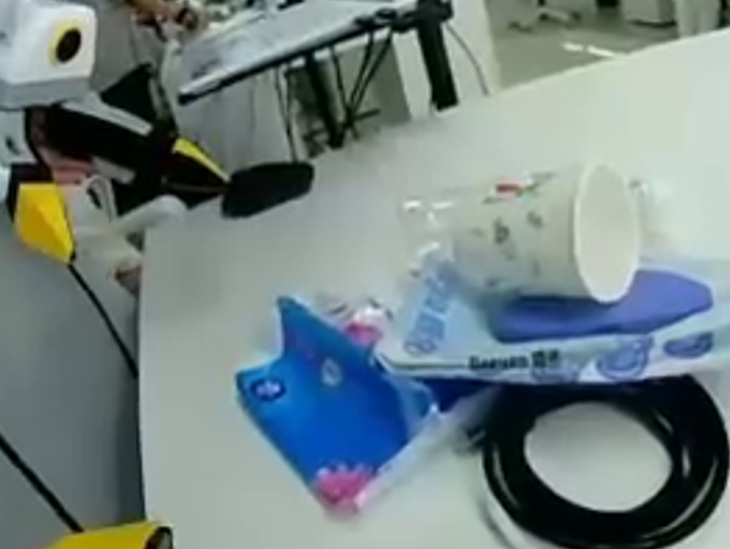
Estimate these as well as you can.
> Compared to pixel (x=190, y=174), how much farther from the lens is pixel (x=720, y=9)?
A: 395 centimeters B: 250 centimeters
B: 250 centimeters
> Compared to pixel (x=363, y=505), how much farther from the lens is pixel (x=475, y=110)?
A: 41 centimeters B: 89 centimeters C: 191 centimeters D: 19 centimeters
A: 41 centimeters
> Compared to pixel (x=59, y=285), how much farther from the lens is pixel (x=697, y=110)?
A: 22 centimeters B: 5 centimeters C: 10 centimeters D: 46 centimeters
C: 10 centimeters
> What's the camera depth reading for pixel (x=62, y=363)?
A: 37 centimeters B: 24 centimeters
A: 37 centimeters
> How far is pixel (x=59, y=285) away from pixel (x=62, y=363)?
A: 4 centimeters B: 13 centimeters C: 23 centimeters D: 8 centimeters
D: 8 centimeters
> Now find how far pixel (x=190, y=174) is from pixel (x=475, y=110).
A: 40 centimeters B: 23 centimeters
A: 40 centimeters
> Distance between pixel (x=363, y=505) and pixel (x=697, y=110) please
A: 79 centimeters B: 51 centimeters
B: 51 centimeters
